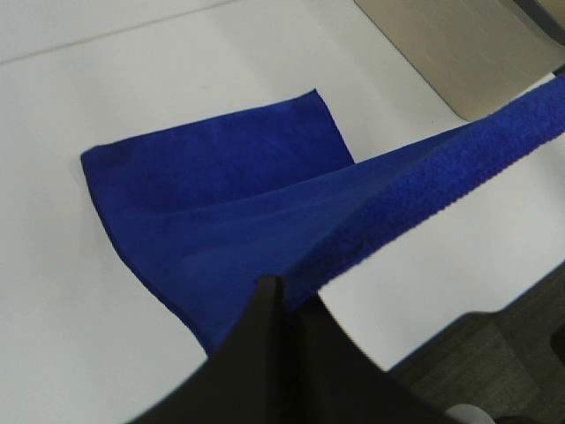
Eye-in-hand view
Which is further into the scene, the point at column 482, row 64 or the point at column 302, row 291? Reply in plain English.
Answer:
Of the point at column 482, row 64 and the point at column 302, row 291, the one farther from the camera is the point at column 482, row 64.
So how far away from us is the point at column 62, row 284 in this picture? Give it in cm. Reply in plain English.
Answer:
The point at column 62, row 284 has a depth from the camera of 44.7 centimeters.
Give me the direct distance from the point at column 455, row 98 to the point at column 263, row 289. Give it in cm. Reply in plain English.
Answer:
The distance separating the point at column 455, row 98 and the point at column 263, row 289 is roughly 63.6 centimeters.
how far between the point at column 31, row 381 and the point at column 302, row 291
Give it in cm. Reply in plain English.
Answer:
Measured point to point, the point at column 31, row 381 and the point at column 302, row 291 are 41.5 centimeters apart.
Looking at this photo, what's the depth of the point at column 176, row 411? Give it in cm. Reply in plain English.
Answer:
The point at column 176, row 411 sits 6.1 centimeters from the camera.
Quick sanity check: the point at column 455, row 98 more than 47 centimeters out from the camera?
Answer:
Yep.
